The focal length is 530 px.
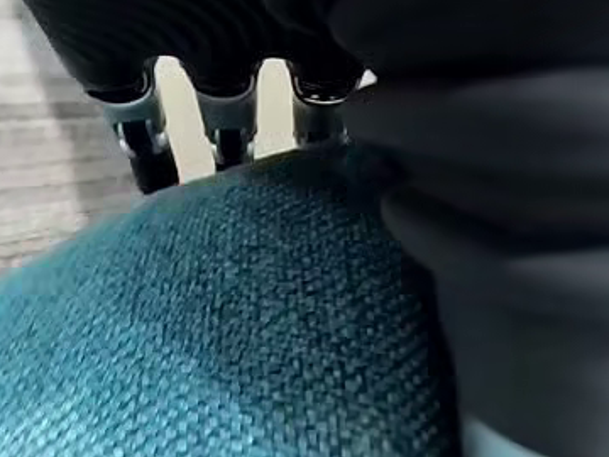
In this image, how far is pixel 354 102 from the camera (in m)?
0.073

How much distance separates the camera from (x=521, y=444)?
6.2cm

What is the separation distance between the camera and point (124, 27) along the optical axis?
0.099 meters

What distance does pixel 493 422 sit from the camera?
6.4 centimetres

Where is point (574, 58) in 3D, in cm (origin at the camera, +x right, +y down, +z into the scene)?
(2.4, -1.5, 5.1)

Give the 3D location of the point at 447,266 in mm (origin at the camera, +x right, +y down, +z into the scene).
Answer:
(17, 5, 64)

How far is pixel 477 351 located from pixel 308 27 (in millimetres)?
50

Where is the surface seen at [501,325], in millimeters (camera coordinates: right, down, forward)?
(23, 11, 61)

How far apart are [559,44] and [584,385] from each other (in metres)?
0.035

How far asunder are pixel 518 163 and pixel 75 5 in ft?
0.261

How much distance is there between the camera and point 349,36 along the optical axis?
6.8 cm

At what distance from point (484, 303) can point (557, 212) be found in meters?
0.013

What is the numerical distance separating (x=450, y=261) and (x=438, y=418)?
2.6cm

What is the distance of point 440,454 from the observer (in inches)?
2.82

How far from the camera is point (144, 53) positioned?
10.8cm

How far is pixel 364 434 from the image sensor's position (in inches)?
2.83

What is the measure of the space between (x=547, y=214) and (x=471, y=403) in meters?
0.027

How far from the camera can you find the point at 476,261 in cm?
6.0
